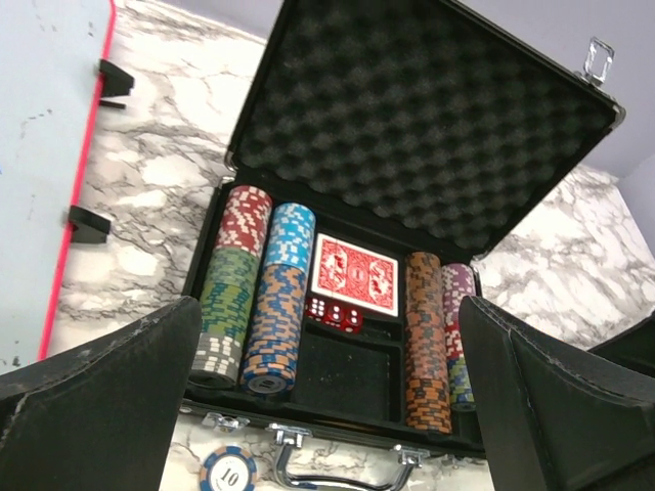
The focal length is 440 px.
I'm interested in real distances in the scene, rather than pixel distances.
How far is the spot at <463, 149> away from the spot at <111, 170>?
Estimated: 31.8 cm.
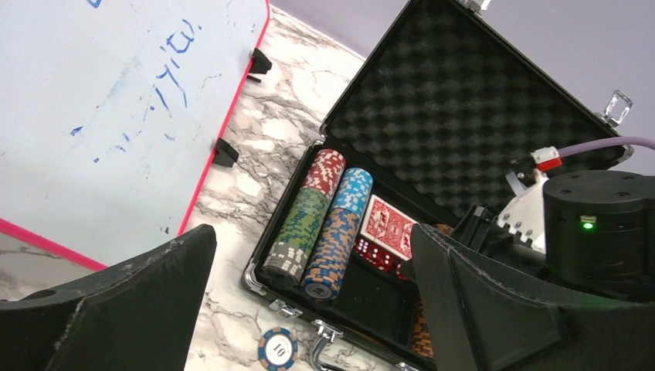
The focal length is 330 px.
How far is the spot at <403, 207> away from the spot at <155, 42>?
Estimated: 34.1 cm.
